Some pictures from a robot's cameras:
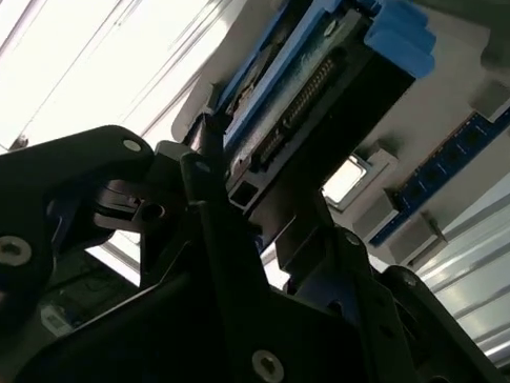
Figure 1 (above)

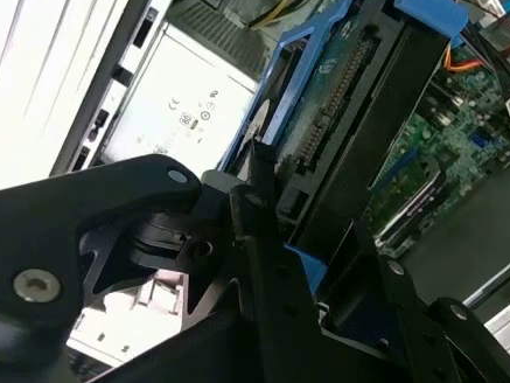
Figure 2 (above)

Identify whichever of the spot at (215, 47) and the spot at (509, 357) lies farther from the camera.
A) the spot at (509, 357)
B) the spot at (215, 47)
B
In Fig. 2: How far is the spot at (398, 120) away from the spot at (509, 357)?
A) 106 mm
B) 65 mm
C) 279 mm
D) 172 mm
B
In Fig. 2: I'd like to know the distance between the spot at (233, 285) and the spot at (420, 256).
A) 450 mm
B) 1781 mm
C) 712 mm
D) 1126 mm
A
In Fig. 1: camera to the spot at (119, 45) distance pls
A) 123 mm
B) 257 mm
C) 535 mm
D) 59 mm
B
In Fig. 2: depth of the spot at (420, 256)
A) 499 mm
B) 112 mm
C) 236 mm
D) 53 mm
A
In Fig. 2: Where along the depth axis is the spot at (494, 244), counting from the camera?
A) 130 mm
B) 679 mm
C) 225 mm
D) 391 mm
D
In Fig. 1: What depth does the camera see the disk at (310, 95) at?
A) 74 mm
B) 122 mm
B
